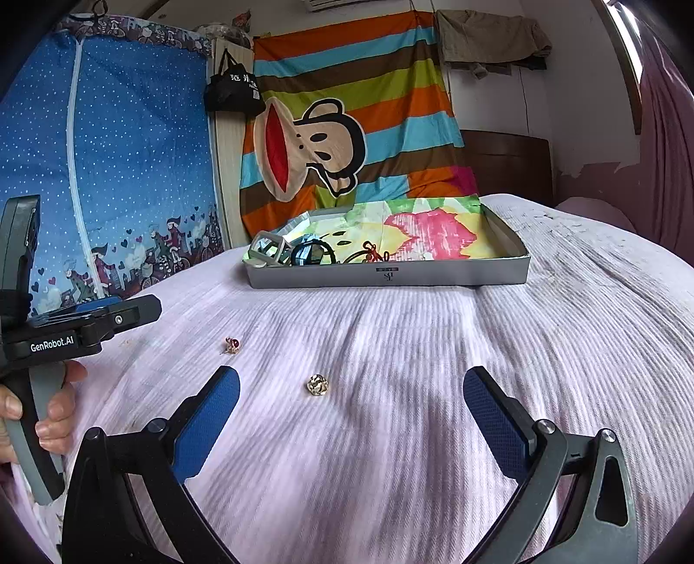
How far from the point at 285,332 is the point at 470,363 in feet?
0.50

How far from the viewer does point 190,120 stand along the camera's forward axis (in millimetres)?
868

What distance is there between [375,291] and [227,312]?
16.0cm

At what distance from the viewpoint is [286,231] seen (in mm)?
449

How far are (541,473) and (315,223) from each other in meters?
0.52

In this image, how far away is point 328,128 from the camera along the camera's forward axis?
1.39m

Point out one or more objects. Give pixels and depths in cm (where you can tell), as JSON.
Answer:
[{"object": "red cord", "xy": [374, 254]}, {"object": "round gold earring", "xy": [317, 385], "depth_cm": 17.5}, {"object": "red-and-gold earring", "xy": [233, 345], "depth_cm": 20.7}, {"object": "grey tray", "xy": [391, 276], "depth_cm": 28.2}]

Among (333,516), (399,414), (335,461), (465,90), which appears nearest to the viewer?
(333,516)

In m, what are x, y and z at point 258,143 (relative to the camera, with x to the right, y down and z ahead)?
(-0.526, -0.872, 1.323)

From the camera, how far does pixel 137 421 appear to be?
4.92 inches

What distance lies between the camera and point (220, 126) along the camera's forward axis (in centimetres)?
112.4

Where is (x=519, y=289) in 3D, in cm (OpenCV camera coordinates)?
(18.1, -0.3, 24.1)

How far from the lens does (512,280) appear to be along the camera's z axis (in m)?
0.26

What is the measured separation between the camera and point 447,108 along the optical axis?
4.096 feet

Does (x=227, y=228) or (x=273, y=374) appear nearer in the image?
(x=273, y=374)

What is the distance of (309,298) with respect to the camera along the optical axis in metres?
0.28

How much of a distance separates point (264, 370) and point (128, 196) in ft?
3.14
